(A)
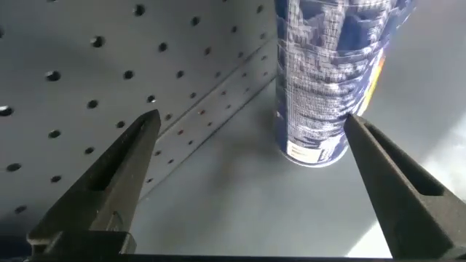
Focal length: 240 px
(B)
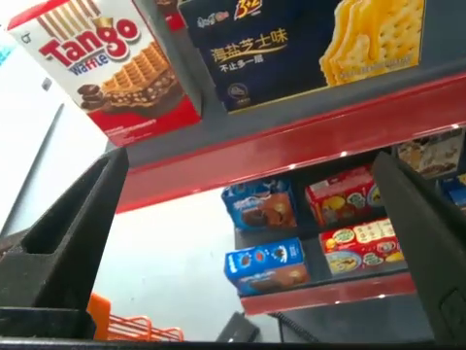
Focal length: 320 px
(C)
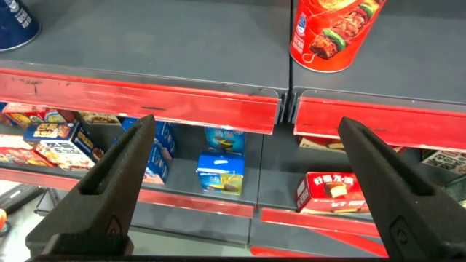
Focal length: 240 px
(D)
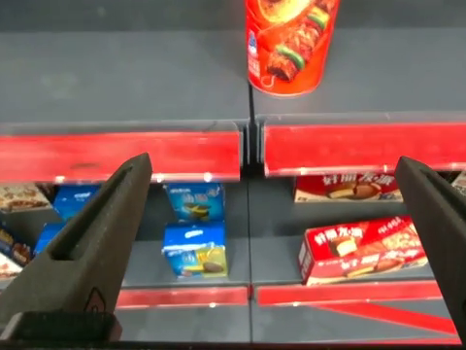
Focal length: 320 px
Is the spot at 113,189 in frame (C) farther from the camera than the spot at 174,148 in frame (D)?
no
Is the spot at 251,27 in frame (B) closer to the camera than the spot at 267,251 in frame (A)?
no
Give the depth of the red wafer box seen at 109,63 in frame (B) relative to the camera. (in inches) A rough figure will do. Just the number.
10
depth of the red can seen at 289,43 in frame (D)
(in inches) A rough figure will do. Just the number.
9
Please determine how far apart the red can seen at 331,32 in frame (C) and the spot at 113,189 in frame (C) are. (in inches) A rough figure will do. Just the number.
8
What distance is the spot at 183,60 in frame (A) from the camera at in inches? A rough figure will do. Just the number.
6
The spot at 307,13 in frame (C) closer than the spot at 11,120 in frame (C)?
yes
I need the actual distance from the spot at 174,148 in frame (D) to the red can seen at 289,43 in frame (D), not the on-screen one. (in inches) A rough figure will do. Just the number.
5
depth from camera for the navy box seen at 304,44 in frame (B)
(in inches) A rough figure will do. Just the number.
9
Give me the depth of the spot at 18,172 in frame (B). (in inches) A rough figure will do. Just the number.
78
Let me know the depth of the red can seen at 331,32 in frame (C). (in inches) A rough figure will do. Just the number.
8
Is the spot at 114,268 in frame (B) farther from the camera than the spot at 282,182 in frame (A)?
yes
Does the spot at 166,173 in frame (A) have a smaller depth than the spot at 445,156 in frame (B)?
yes
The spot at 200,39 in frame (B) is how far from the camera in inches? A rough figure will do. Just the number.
9
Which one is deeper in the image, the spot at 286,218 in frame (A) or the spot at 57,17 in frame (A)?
spot at 286,218 in frame (A)
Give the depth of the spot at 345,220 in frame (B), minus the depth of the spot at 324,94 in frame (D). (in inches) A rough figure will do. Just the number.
13
